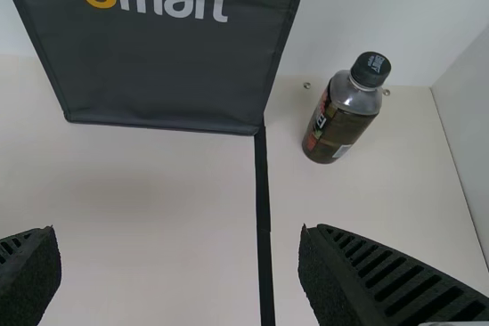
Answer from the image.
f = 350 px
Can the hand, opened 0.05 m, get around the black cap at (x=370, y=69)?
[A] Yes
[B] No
[A]
